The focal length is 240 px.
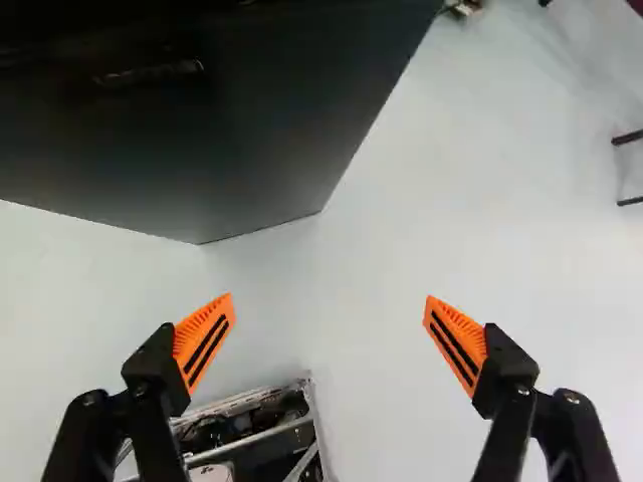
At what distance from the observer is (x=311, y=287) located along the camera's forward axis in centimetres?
90.2

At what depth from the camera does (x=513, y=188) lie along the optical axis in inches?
43.14

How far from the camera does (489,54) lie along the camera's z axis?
44.67 inches

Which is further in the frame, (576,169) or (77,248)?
(576,169)

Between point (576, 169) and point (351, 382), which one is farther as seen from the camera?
point (576, 169)

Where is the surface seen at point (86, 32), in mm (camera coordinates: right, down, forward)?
(-145, -130, 133)

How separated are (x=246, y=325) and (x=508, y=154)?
135.3 centimetres

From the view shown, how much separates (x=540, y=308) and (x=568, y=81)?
1.20 m

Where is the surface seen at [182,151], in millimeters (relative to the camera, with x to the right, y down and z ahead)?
(-170, -115, 273)

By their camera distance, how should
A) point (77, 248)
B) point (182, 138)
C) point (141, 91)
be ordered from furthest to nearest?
1. point (77, 248)
2. point (182, 138)
3. point (141, 91)

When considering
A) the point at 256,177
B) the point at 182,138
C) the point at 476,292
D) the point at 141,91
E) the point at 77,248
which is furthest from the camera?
the point at 476,292

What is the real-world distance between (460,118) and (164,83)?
123.3cm

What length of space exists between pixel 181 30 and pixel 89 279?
0.97 metres

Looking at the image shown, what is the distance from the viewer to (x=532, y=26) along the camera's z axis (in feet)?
3.95

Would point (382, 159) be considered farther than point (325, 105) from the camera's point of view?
Yes

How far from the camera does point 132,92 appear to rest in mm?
180

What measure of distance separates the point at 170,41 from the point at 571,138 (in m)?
1.72

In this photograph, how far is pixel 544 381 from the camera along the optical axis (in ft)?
3.40

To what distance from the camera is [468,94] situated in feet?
3.59

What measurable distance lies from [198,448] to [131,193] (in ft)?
2.47

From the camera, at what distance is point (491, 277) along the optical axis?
3.404 ft

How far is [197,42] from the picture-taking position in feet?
0.52

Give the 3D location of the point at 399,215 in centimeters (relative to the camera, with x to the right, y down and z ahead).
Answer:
(27.8, -14.8, 98.7)
